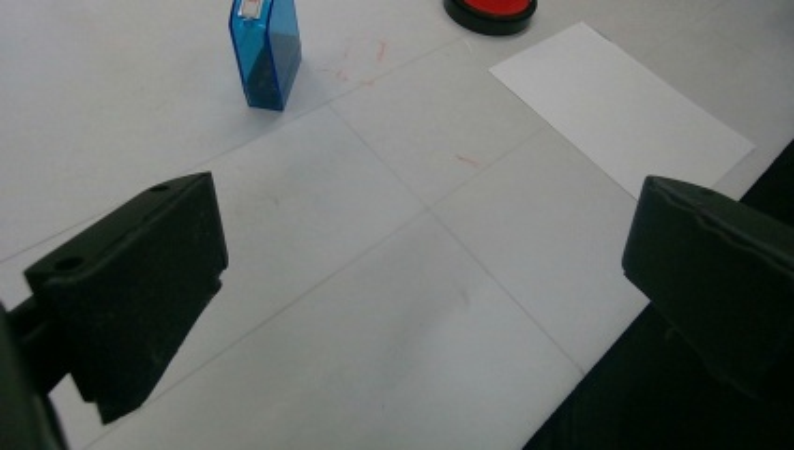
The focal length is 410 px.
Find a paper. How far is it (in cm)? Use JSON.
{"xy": [635, 126], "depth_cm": 26.3}
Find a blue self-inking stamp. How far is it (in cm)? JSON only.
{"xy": [263, 21], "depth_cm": 19.2}
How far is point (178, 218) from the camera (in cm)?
7.3
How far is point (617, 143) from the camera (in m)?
0.25
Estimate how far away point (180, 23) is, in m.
0.26
